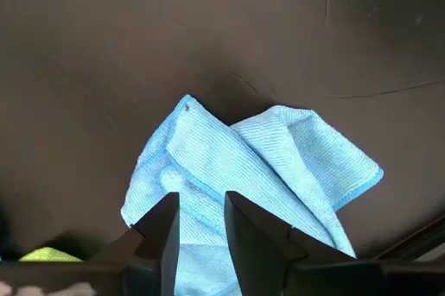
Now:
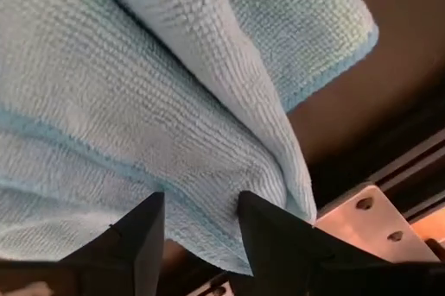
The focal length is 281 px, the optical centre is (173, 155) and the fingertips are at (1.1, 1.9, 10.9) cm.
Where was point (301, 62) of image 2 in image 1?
[342, 183]
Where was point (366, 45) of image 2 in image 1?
[375, 178]
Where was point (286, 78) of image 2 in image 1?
[335, 191]
